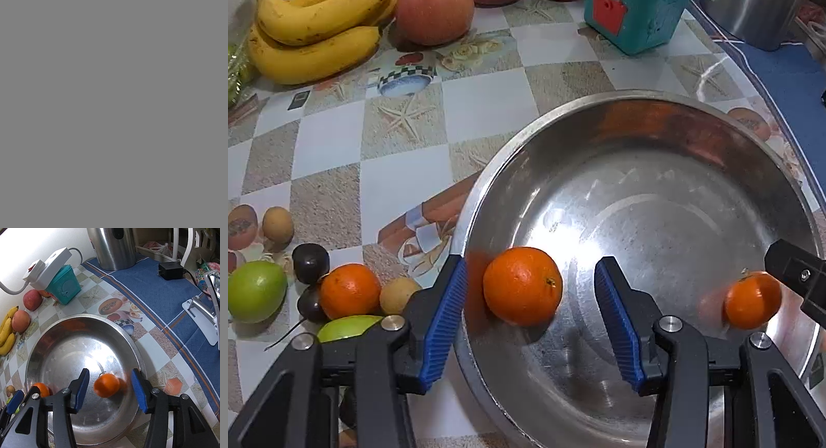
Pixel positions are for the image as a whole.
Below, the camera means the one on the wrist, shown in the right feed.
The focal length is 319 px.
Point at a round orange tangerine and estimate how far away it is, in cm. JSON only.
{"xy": [523, 286], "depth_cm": 13.9}
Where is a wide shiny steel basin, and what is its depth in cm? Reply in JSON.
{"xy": [626, 104], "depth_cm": 19.4}
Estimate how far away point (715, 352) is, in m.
0.068
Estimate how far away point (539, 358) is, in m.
0.151
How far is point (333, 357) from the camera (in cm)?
6.5
